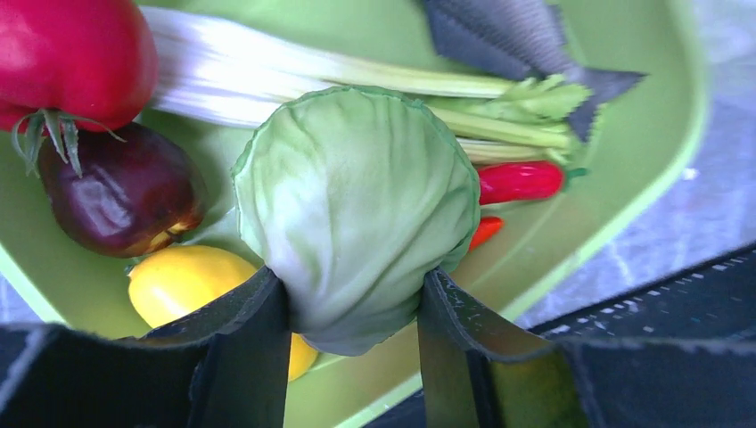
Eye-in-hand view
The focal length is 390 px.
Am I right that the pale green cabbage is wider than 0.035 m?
yes
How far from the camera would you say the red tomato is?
0.143 m or so.
